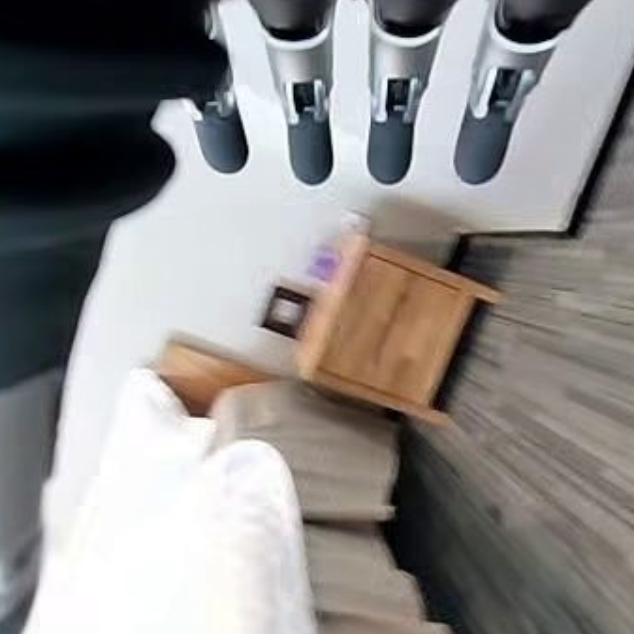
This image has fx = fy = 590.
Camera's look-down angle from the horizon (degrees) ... 12
